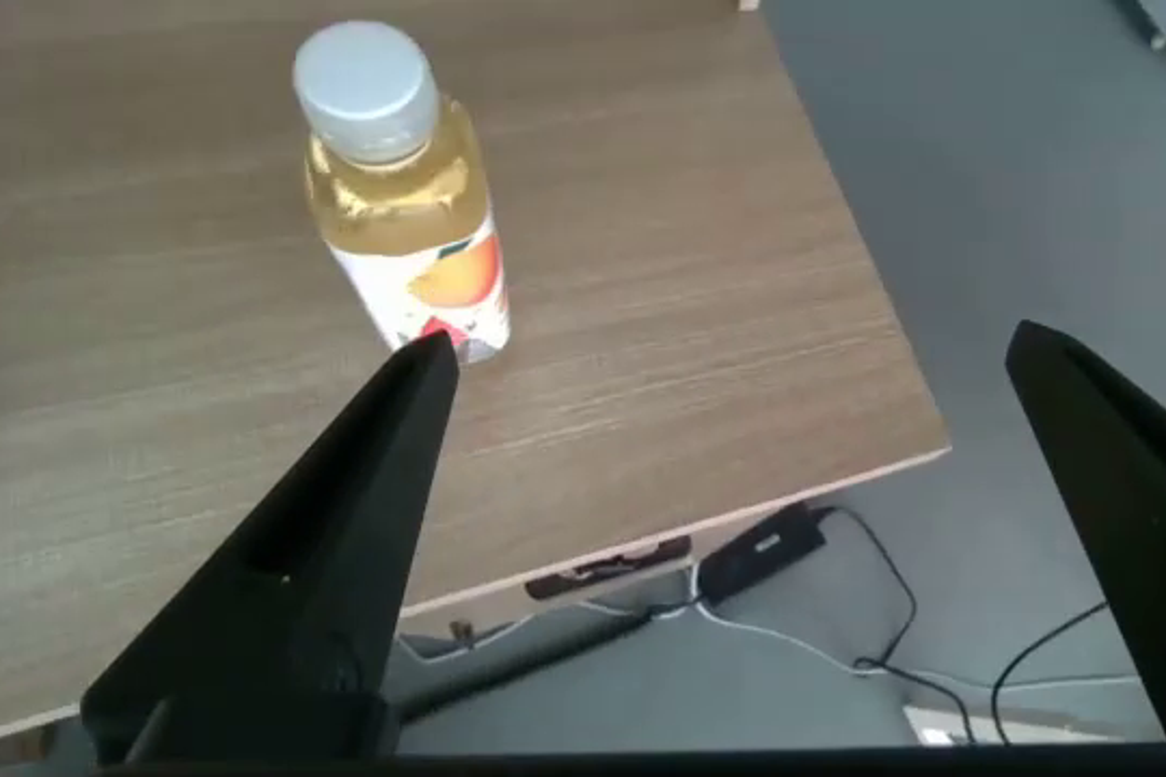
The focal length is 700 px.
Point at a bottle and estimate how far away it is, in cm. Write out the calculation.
Pixel: (396, 165)
Edges: (310, 211), (484, 177)
Size in the image = sqrt((484 - 310)**2 + (211 - 177)**2) = 177 px
Actual size ~ 6.0 cm
Depth = focal length * actual size / size in the image = 700 * 6.0 / 177 = 23.7 cm
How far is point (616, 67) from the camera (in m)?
0.458
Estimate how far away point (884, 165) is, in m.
1.471
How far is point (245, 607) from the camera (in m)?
0.069
